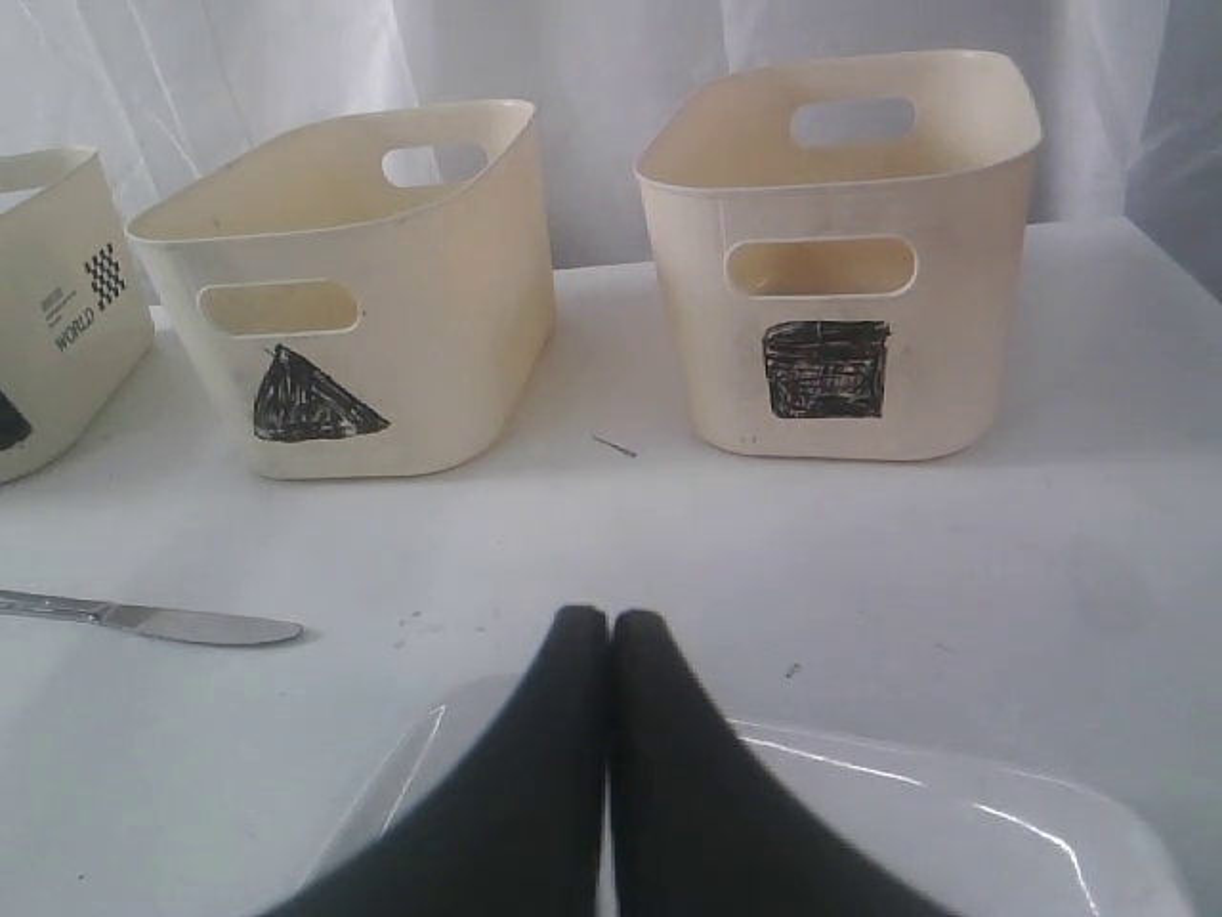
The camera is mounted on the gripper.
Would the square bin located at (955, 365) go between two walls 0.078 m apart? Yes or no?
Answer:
no
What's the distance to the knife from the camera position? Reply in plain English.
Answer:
The camera depth at the knife is 0.486 m.
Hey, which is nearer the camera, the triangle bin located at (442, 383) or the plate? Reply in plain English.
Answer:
Of the triangle bin located at (442, 383) and the plate, the shallower in depth is the plate.
